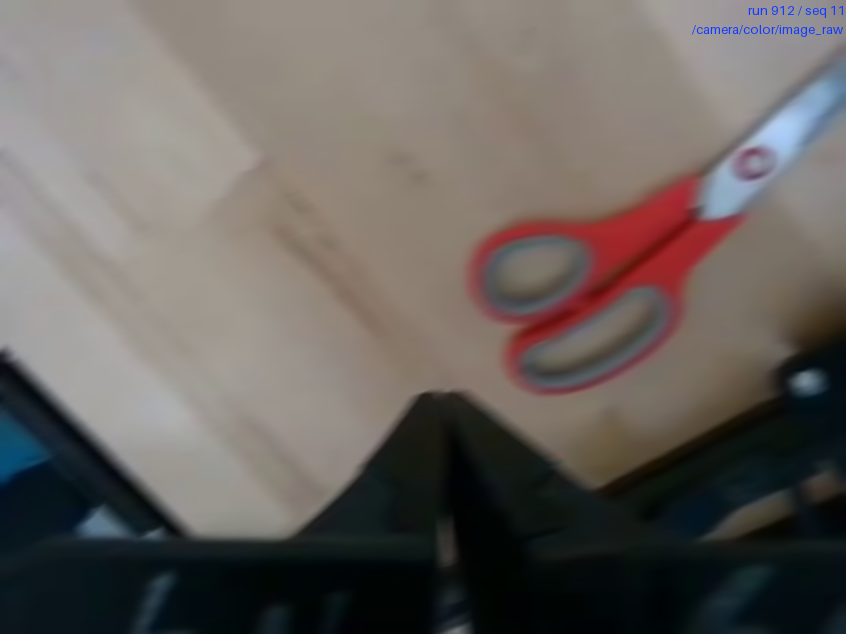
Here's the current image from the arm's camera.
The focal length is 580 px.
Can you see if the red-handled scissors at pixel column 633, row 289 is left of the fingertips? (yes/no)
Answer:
no
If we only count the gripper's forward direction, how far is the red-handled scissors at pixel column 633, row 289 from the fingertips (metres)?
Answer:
0.117 meters
